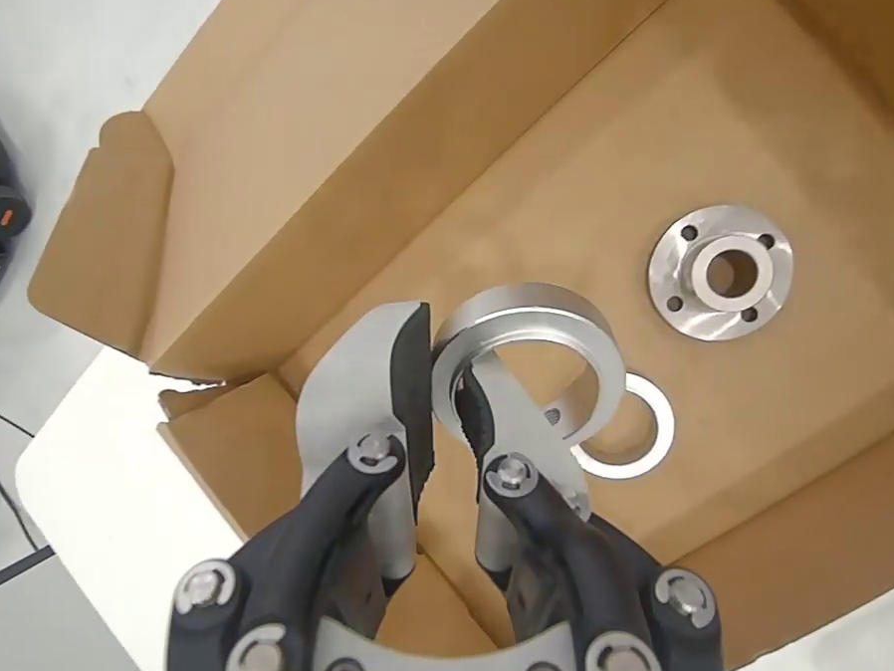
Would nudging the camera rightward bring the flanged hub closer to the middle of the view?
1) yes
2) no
1
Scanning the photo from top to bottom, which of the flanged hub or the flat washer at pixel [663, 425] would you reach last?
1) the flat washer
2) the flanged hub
1
